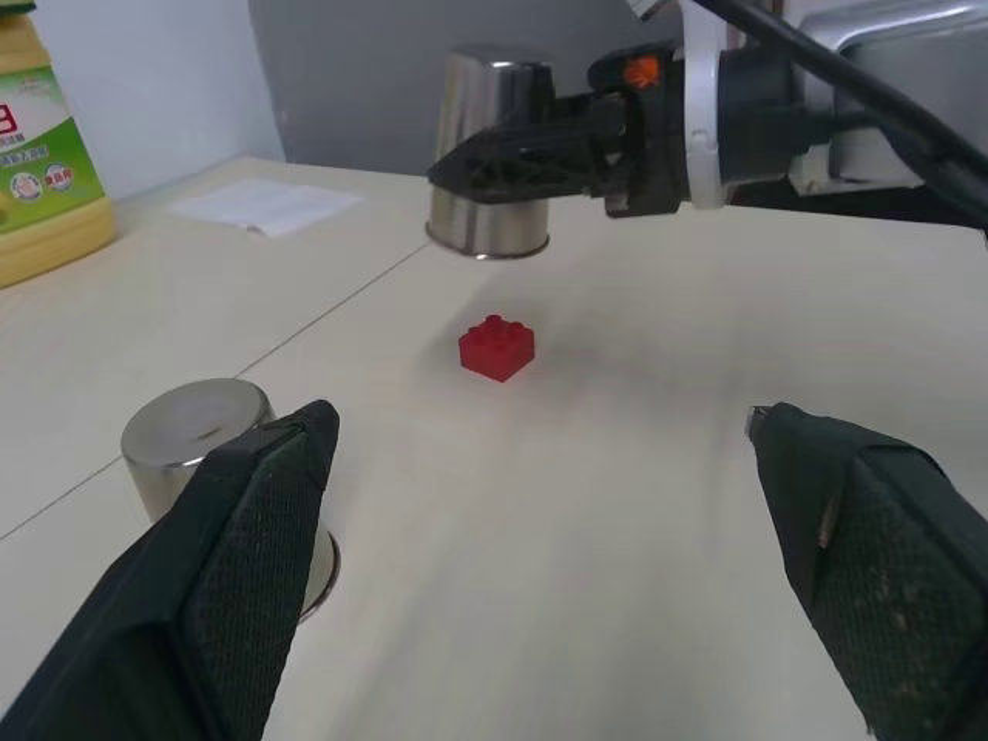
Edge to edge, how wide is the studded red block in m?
0.042 meters
